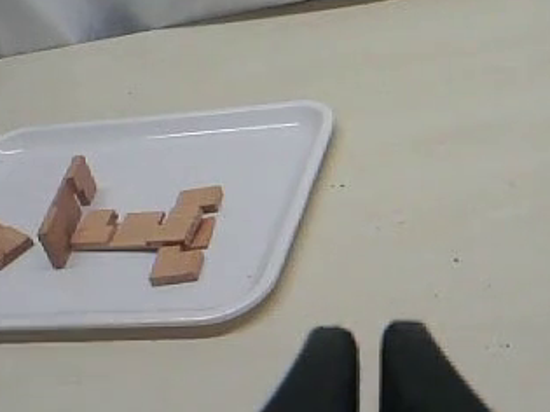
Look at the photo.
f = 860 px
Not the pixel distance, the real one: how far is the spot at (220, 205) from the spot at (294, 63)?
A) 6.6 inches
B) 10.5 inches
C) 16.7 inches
A
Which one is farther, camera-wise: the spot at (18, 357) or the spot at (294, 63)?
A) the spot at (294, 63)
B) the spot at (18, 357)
A
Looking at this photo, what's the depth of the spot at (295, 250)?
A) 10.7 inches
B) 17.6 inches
B
